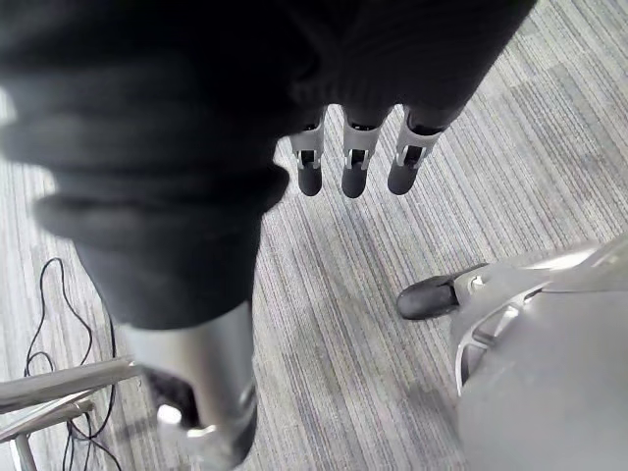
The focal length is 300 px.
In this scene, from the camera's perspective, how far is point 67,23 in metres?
0.04

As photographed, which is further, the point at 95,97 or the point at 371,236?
the point at 371,236

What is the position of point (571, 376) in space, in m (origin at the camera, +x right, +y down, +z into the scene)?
(0.139, 0.068, 0.154)

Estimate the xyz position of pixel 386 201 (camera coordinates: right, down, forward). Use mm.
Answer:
(154, -86, 573)

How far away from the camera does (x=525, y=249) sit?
498mm

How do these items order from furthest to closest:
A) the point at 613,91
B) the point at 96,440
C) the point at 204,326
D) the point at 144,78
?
the point at 96,440 > the point at 613,91 > the point at 204,326 > the point at 144,78

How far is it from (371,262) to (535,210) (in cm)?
28.4

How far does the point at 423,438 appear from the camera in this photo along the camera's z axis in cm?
51.6

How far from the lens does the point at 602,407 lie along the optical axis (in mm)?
134

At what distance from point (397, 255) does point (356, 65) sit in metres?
0.52

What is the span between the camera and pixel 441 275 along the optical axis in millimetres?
530

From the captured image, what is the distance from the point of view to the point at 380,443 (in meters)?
0.54

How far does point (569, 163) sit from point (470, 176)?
151 mm

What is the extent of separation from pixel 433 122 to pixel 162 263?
0.330ft

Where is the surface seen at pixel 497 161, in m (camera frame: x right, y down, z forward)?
(0.338, -0.151, 0.528)

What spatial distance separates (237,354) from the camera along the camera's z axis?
78 millimetres

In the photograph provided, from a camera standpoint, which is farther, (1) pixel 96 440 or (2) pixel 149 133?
(1) pixel 96 440

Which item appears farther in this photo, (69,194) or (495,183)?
(495,183)

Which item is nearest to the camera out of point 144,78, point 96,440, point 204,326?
point 144,78

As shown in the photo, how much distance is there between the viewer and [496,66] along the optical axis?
55.1cm

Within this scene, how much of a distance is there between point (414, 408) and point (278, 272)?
35.3 centimetres

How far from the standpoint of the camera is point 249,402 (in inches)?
3.42
